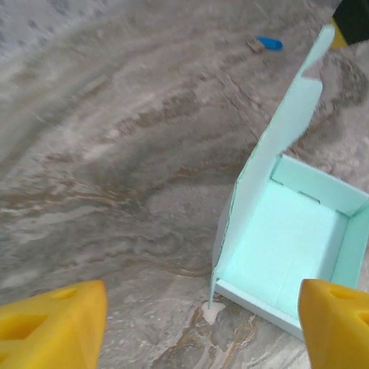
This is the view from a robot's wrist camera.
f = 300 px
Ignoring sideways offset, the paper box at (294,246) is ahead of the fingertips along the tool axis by 0.187 meters.
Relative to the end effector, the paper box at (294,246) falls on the right.
